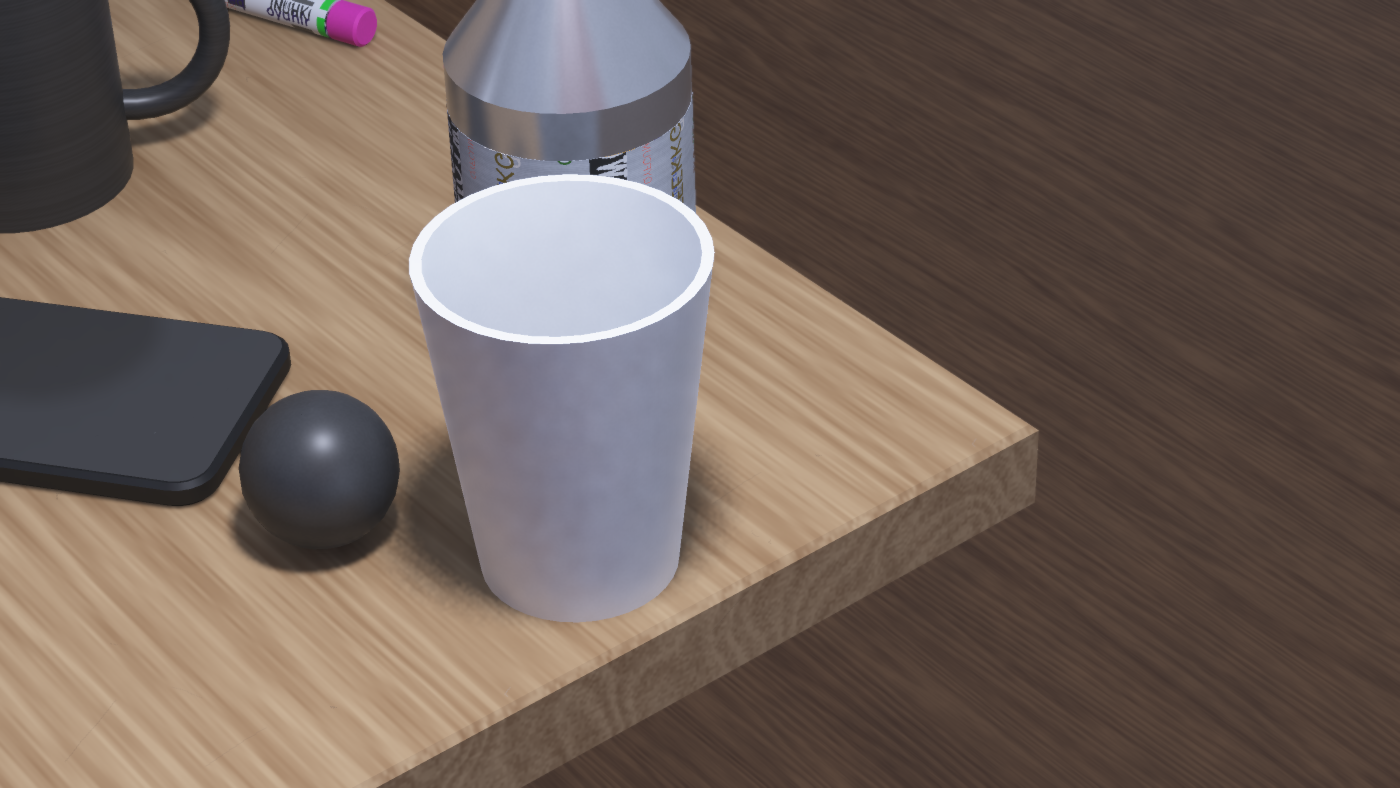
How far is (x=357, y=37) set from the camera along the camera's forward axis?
40.40 inches

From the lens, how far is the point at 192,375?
34.06 inches

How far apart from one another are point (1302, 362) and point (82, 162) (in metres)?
1.498

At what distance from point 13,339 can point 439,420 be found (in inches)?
5.17

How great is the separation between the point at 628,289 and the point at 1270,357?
157.2 cm

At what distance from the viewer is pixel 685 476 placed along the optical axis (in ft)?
2.559

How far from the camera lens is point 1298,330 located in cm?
232.2

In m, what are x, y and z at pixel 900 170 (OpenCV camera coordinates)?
(0.168, -0.188, 2.522)

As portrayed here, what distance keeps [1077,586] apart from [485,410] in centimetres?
138.2

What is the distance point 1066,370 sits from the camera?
2.287 metres

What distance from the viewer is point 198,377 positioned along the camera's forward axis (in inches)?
34.02

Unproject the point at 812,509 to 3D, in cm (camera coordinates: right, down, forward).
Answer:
(3.1, 3.2, 82.2)

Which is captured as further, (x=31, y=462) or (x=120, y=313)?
(x=120, y=313)

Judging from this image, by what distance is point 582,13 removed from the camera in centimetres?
79.5

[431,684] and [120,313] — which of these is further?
[120,313]

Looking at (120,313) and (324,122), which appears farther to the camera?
(324,122)

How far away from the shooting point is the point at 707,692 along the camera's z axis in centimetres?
200.2
